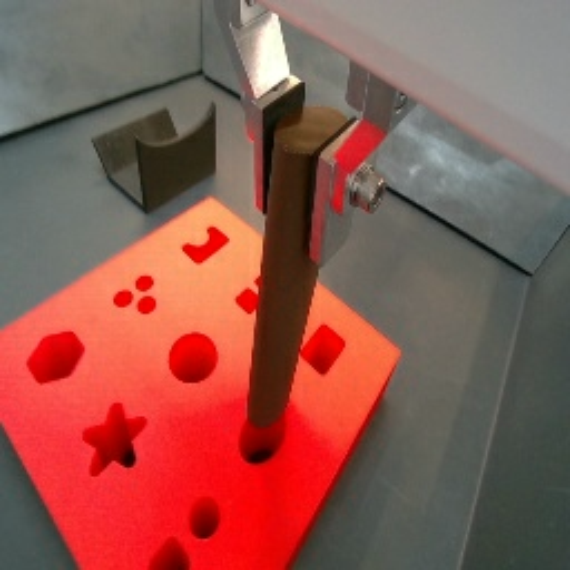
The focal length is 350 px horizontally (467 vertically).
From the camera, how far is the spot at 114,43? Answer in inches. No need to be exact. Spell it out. twenty-three inches
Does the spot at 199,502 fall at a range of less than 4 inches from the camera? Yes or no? no
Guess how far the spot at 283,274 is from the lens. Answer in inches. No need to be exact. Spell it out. six inches
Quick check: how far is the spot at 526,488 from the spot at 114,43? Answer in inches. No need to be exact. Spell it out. twenty-seven inches
